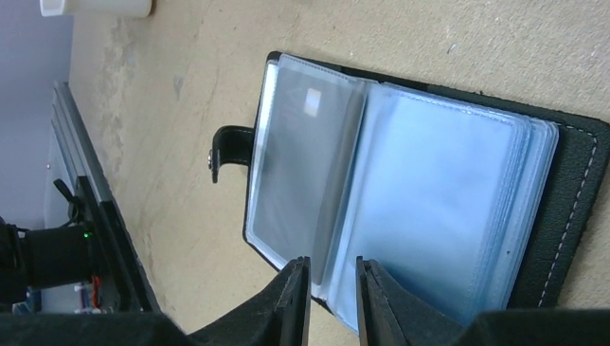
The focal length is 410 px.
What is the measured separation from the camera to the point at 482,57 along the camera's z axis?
0.407ft

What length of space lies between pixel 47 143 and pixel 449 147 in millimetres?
727

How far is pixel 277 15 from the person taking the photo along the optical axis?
0.21m

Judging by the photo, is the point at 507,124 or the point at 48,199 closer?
the point at 507,124

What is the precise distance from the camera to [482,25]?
12.4 centimetres

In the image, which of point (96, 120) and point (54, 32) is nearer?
point (96, 120)

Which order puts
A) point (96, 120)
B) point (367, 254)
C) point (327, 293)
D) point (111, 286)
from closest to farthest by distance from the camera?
1. point (367, 254)
2. point (327, 293)
3. point (111, 286)
4. point (96, 120)

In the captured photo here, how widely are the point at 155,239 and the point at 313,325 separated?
0.682 feet

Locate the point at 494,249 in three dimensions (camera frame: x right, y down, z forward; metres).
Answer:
(0.055, 0.022, 0.115)

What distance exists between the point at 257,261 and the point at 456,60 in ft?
0.50

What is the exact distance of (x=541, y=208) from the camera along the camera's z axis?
0.350 ft

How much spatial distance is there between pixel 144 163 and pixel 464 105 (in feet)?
1.03

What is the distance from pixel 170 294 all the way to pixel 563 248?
0.31 metres

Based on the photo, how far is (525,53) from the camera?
4.48 inches

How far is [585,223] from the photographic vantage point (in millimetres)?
101

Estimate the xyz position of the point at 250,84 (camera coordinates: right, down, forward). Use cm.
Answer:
(-2.9, -4.9, 23.1)

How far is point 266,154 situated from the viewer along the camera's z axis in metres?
0.20

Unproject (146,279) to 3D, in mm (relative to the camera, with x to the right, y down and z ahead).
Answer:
(-143, 96, 385)

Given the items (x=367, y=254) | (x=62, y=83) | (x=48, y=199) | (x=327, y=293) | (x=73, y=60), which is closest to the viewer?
(x=367, y=254)

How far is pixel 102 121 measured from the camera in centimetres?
47.1

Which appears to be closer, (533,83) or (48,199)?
(533,83)

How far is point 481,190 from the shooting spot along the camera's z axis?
117 mm

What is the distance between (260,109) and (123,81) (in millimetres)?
258
